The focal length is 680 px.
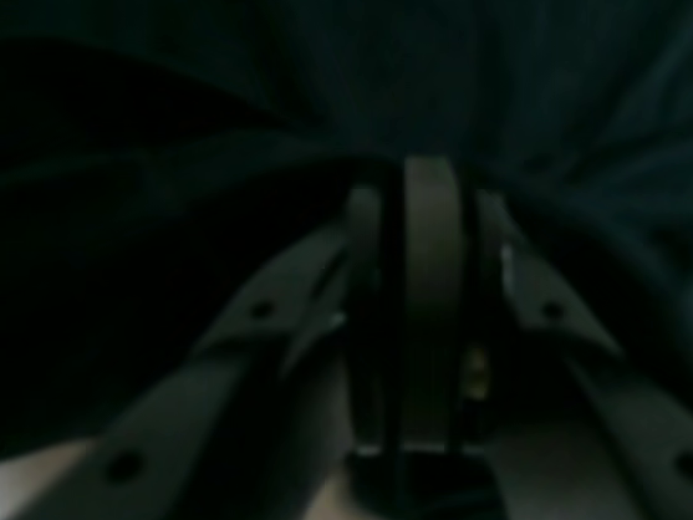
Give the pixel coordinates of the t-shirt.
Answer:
[604,15]

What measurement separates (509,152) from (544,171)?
0.013 meters

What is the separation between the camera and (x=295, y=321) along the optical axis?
0.085 meters

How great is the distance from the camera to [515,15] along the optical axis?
7.53 inches

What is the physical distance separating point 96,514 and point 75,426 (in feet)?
0.303

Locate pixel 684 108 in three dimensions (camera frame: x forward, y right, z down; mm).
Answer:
(217, 115, -51)

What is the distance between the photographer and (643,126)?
0.691 ft

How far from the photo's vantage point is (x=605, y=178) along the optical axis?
0.204 metres

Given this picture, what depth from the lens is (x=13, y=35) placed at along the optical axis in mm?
141

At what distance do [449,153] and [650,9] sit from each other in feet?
0.299

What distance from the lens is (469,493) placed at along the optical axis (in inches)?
7.14

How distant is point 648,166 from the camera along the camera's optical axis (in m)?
0.210

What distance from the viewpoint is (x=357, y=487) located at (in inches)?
6.80

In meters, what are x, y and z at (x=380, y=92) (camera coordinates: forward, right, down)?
(0.179, 0.010, -0.045)

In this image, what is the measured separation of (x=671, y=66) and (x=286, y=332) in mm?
191
